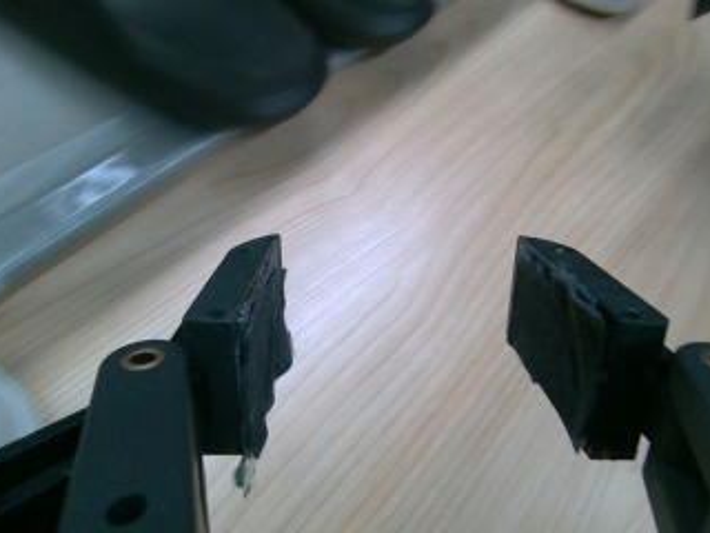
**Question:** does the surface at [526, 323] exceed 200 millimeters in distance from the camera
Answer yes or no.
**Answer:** No.

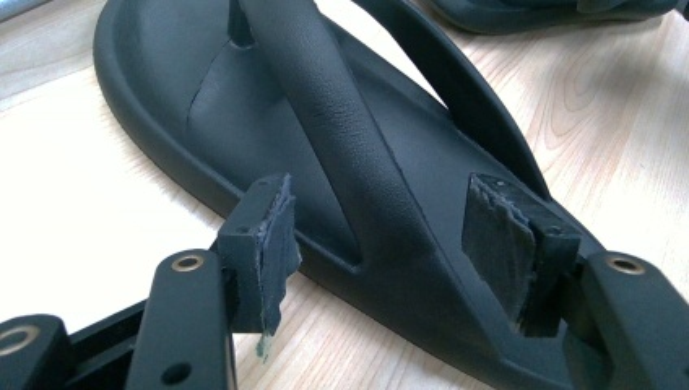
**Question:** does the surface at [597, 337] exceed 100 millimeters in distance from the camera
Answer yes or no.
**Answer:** No.

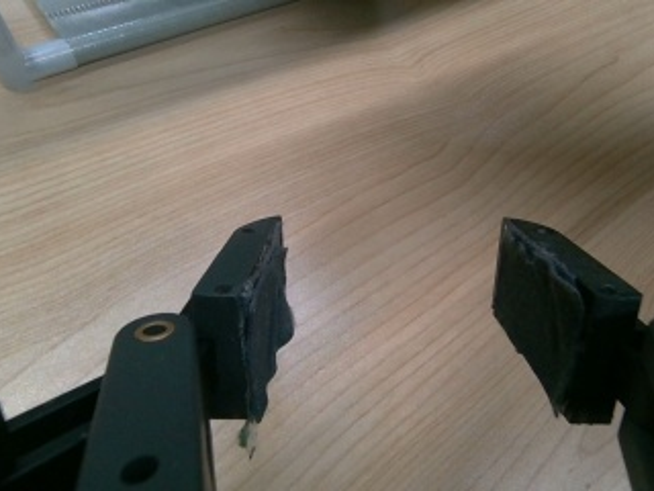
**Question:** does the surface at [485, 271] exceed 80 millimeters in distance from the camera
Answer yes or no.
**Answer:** Yes.

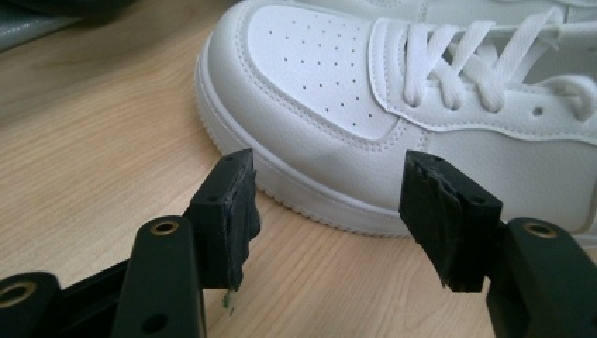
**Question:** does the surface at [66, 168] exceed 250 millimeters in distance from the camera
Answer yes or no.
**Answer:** No.

